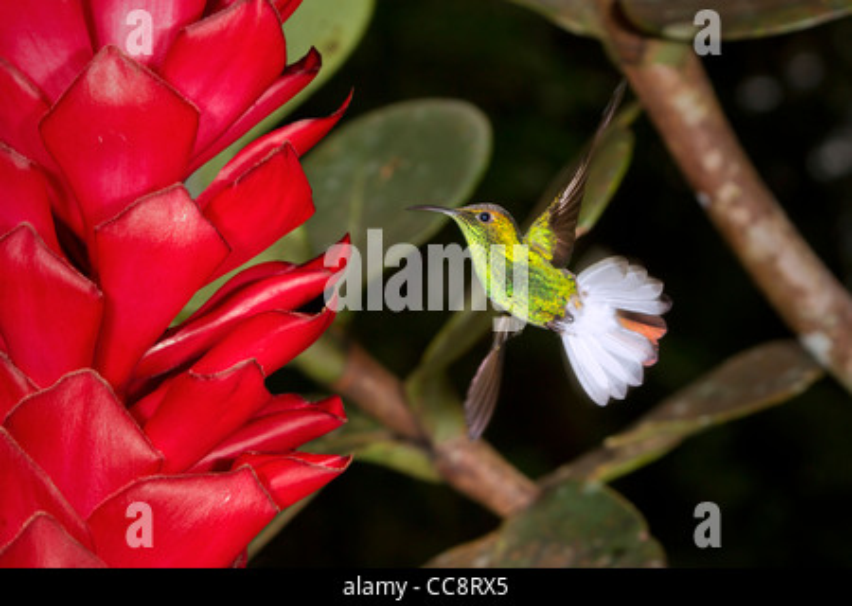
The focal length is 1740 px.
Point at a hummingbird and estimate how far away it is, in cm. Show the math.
Pixel: (557, 294)
Endpoints: (500, 207), (603, 404)
Span in the image = √((603 - 500)² + (404 - 207)²) = 222 px
Actual span ≈ 5.2 cm
Depth = focal length × actual span / span in the image = 1740 × 5.2 / 222 = 40.8 cm
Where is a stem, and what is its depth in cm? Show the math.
Pixel: (445, 453)
Endpoints: (309, 351), (525, 506)
Span in the image = √((525 - 309)² + (506 - 351)²) = 266 px
Actual span ≈ 8.9 cm
Depth = focal length × actual span / span in the image = 1740 × 8.9 / 266 = 58.2 cm
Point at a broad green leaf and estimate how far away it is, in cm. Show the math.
Pixel: (703, 408)
Endpoints: (546, 481), (807, 355)
Span in the image = √((807 - 546)² + (481 - 355)²) = 290 px
Actual span ≈ 9.9 cm
Depth = focal length × actual span / span in the image = 1740 × 9.9 / 290 = 59.4 cm
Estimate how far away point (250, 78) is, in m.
0.368
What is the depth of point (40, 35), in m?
0.363
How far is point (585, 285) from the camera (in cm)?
41.0
